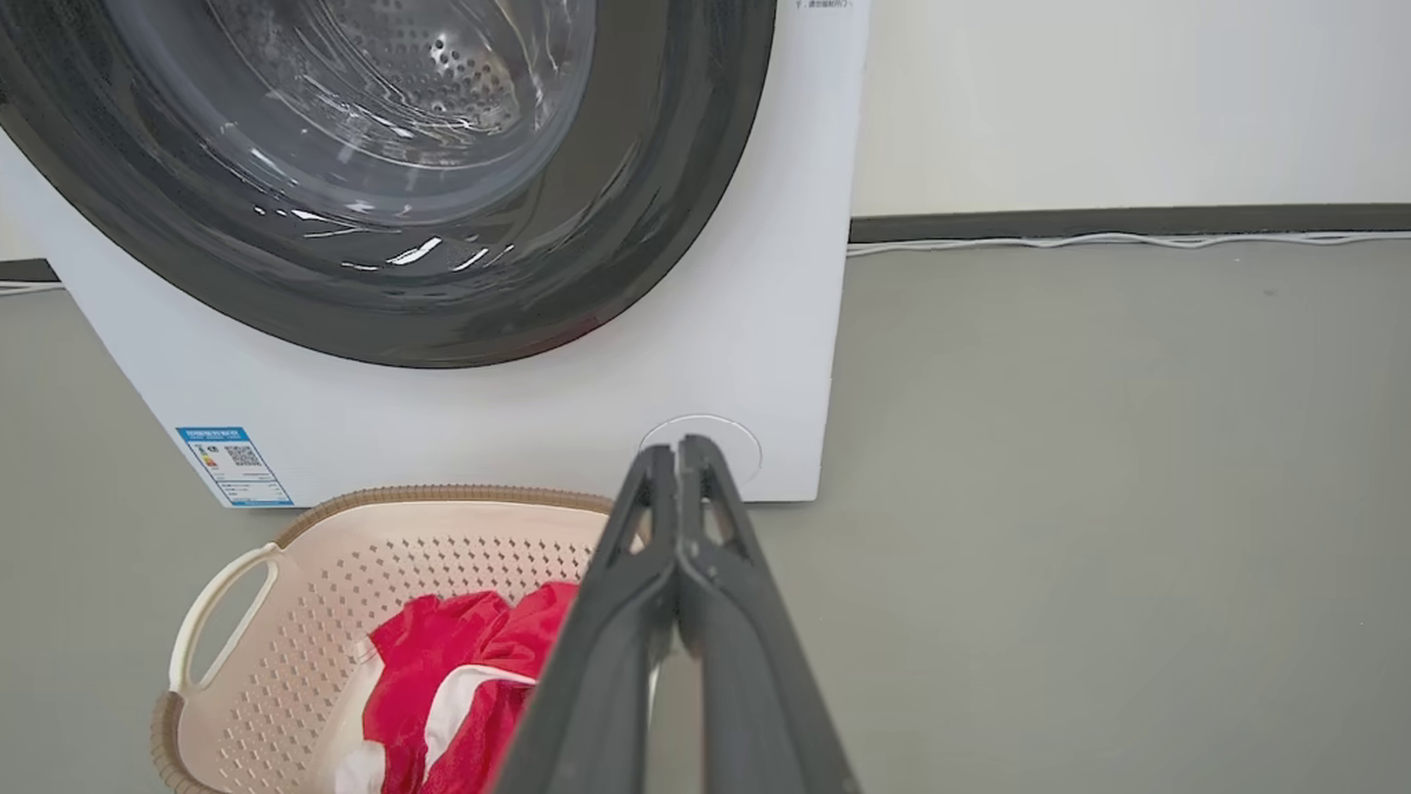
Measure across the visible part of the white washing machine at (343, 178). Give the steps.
Real size ≈ 57.2 cm
Edge pixels: (3, 178), (850, 178)
Size in pixels = 850 − 3 = 847 px
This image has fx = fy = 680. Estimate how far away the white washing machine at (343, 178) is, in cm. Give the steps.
Distance = focal length × real size ÷ size in pixels = 680 × 57.2 ÷ 847 = 45.9 cm
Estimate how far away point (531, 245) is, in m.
0.44
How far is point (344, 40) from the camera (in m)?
0.43
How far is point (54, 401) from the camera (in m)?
0.87
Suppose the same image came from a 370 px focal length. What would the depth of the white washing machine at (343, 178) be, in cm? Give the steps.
Distance = focal length × real size ÷ size in pixels = 370 × 57.2 ÷ 847 = 25.0 cm
